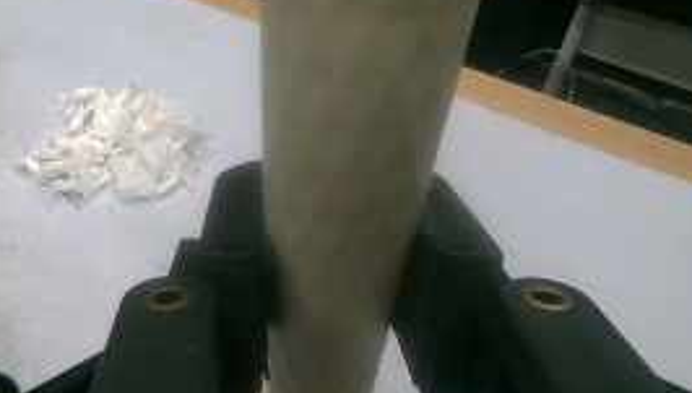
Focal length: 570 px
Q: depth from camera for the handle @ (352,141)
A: 2.7 inches
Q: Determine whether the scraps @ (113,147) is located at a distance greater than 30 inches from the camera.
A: No
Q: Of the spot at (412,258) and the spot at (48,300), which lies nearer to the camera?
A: The spot at (412,258)
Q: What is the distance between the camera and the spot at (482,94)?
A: 21.1 inches
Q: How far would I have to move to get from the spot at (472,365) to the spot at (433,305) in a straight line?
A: 0.4 inches
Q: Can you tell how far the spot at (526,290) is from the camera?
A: 3.0 inches
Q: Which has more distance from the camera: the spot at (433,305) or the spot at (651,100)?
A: The spot at (651,100)
